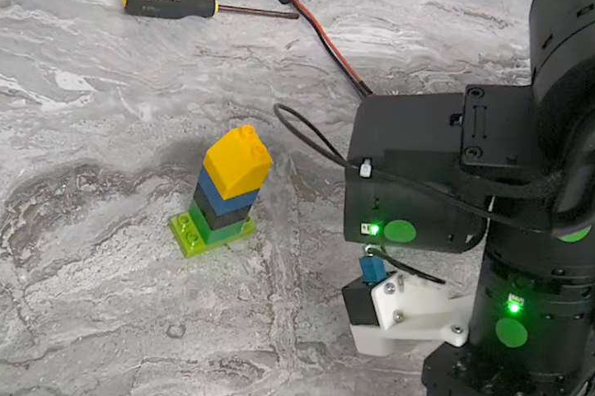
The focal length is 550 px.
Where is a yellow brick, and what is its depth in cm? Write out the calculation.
Location: (239, 156)
Edge pixels: (210, 177), (266, 149)
Apparent span = √((266 - 210)² + (177 - 149)²) = 63 px
Real span ≈ 4.2 cm
Depth = focal length × real span / apparent span = 550 × 4.2 / 63 = 36.7 cm
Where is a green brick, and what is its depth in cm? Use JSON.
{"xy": [184, 228], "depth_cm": 42.9}
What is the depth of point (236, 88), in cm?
52.8
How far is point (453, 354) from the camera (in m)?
0.314
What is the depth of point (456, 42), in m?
0.661
